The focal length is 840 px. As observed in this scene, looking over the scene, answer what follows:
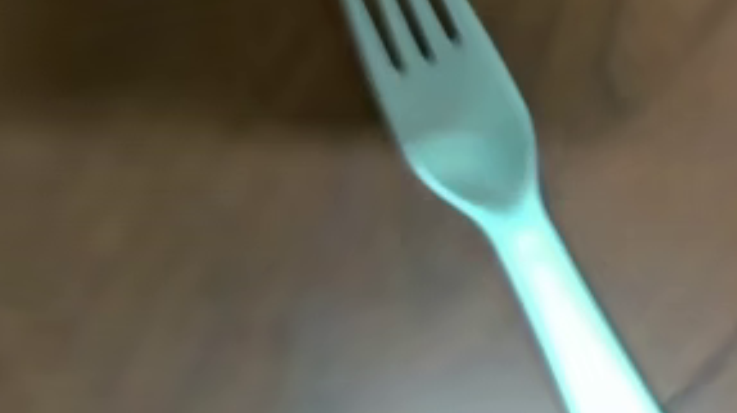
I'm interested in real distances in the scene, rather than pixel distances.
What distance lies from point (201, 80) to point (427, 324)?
0.225 feet

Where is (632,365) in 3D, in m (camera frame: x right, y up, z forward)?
(0.057, -0.034, 0.176)

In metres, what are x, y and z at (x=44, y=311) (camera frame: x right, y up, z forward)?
(-0.067, -0.022, 0.174)

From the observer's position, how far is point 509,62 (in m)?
0.170

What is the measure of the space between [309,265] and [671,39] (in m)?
0.088

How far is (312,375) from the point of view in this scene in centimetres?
17.6

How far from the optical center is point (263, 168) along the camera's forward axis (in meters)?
0.172

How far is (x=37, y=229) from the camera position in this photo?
173mm

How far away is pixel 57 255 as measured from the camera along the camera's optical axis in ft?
0.569

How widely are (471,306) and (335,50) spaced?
60 mm

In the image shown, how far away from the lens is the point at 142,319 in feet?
0.573

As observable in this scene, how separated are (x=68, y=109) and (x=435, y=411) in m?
0.099

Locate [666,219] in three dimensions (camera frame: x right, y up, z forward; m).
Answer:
(0.063, -0.003, 0.174)

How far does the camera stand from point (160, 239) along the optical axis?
0.569 ft

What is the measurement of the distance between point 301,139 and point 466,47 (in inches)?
1.51

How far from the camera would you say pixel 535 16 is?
6.69 inches

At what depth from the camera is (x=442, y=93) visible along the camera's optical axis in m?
0.170

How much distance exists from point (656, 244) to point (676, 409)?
3.7 cm
